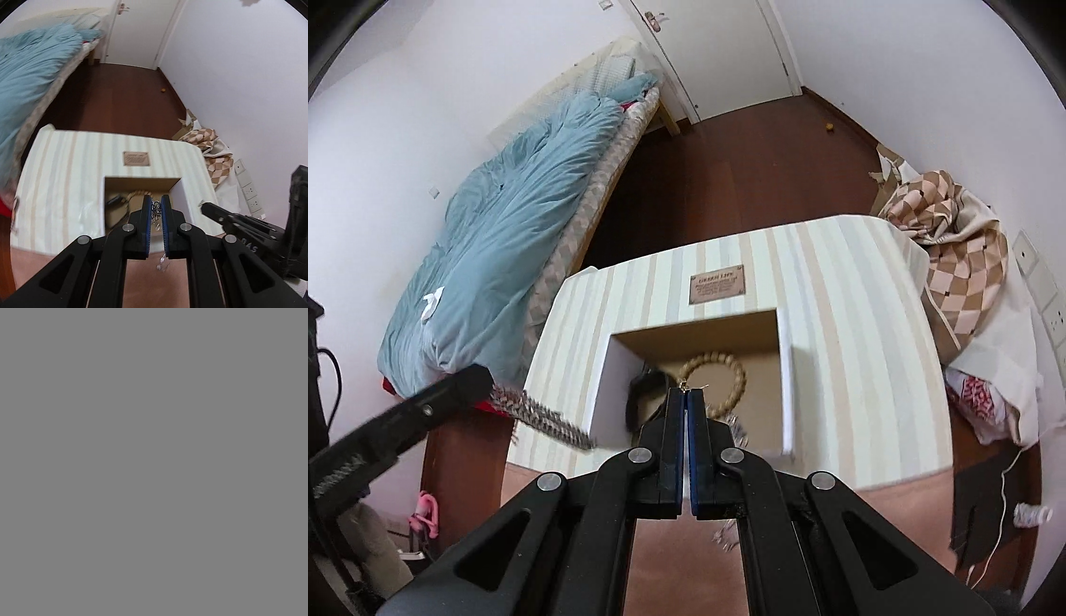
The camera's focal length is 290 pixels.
> Tell which is farther away: the bed @ <497, 227> or the spot at pixel <649, 306>.
bed @ <497, 227>
> Estimate how far the striped storage box @ <843, 312> lies from the bed @ <497, 227> in the physical scene. Report lengths in cm. Leave out the unit.
70.1
> Estimate the distance from the camera to the striped storage box @ <843, 312>. Report lengths in cm. Leave out the unit.
28.1
